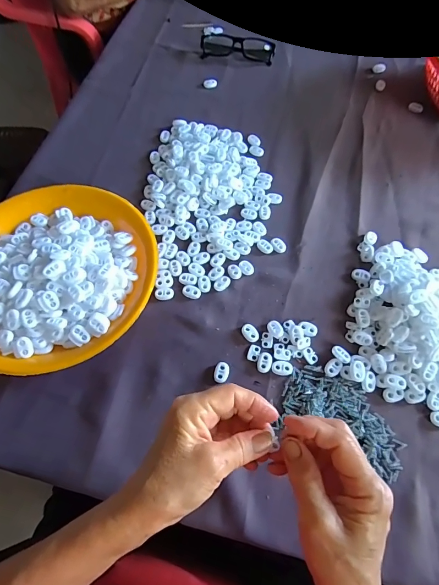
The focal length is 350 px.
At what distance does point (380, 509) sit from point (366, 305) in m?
0.236

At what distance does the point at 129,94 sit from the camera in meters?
0.602

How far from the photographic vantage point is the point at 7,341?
36.5cm

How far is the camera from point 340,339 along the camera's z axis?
402 mm

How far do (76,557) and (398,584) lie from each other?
269 millimetres

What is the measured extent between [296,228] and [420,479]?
313mm

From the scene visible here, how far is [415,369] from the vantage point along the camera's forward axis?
1.230 ft

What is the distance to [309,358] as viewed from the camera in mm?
391

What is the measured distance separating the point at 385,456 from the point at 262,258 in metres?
0.256

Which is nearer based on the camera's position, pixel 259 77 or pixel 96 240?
pixel 96 240

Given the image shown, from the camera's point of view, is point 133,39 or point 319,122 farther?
point 133,39

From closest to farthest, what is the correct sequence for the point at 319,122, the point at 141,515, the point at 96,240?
1. the point at 141,515
2. the point at 96,240
3. the point at 319,122

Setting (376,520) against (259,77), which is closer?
(376,520)

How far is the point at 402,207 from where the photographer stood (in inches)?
19.47

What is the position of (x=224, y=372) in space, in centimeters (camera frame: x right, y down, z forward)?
(0.6, 8.8, 38.3)

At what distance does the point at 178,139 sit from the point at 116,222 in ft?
0.612

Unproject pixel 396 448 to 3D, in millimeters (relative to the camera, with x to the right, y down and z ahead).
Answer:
(179, 158, 352)

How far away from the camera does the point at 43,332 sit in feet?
1.224

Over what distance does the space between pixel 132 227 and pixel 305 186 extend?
0.252m

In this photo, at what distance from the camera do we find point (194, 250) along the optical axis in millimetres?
454

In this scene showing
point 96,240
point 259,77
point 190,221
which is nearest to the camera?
point 96,240

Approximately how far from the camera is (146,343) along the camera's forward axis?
399 millimetres

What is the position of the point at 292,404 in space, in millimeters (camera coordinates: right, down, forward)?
(77, 118, 368)
